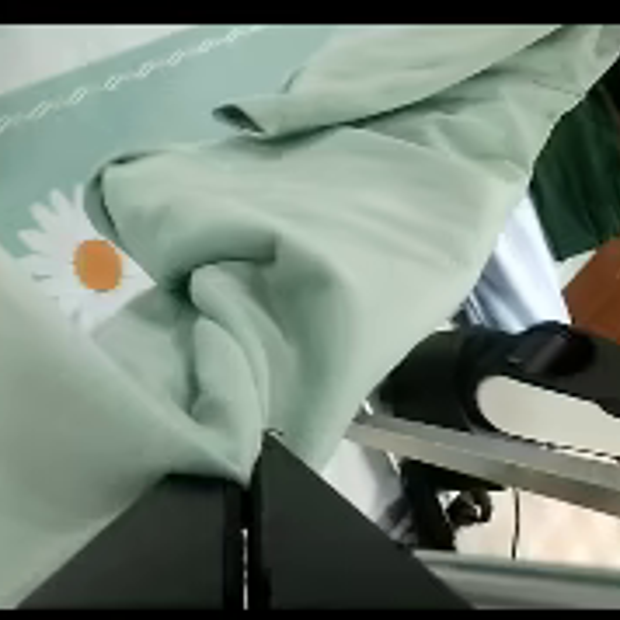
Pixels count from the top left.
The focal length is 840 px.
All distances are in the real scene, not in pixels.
The distance from point (5, 109) to point (40, 144) is 32 mm.
The camera is separated from point (555, 301) by 912 mm.
Point (40, 144) is at a depth of 567 mm.
